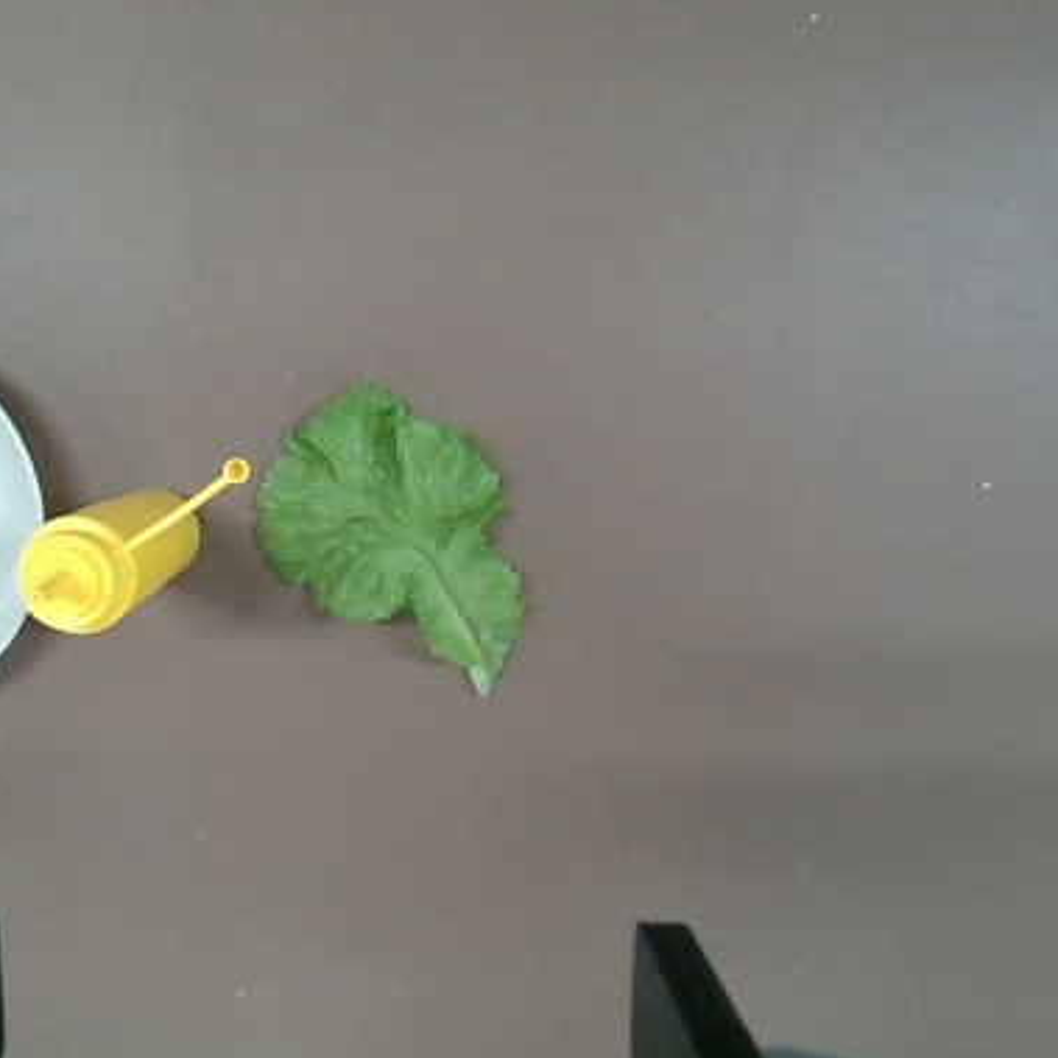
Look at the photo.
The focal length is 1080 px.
Does the lettuce leaf at <381, 501> have a width larger than 0.2 m? nope
Where along the depth axis is the lettuce leaf at <381, 501>, counting from the camera? 0.549 m
